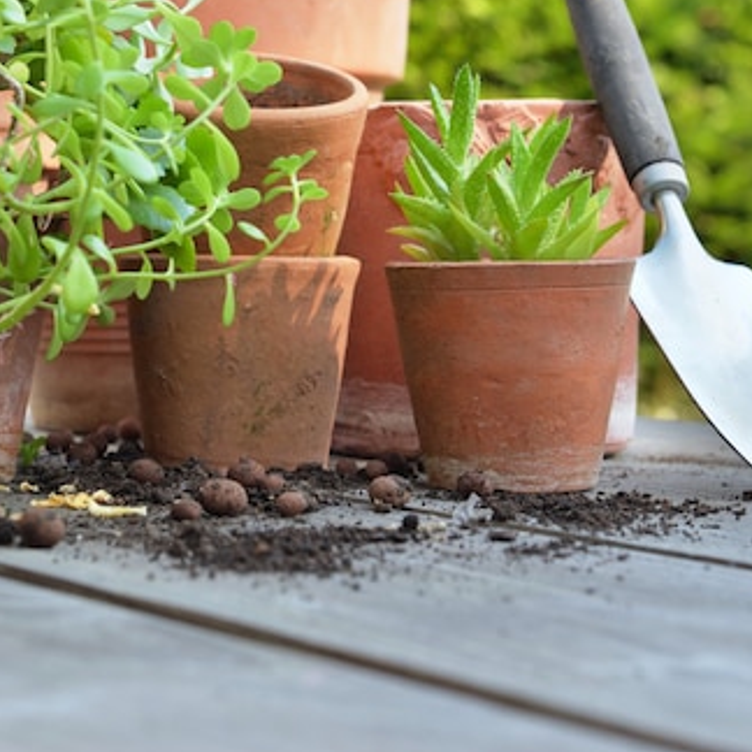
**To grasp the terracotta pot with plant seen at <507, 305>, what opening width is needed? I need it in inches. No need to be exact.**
4 inches

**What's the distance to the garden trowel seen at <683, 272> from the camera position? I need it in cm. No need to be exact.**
136 centimetres

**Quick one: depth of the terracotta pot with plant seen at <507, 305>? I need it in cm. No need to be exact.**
126 centimetres

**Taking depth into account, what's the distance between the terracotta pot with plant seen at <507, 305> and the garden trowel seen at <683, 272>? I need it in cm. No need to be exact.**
14 centimetres

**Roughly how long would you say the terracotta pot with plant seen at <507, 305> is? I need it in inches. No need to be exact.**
8 inches

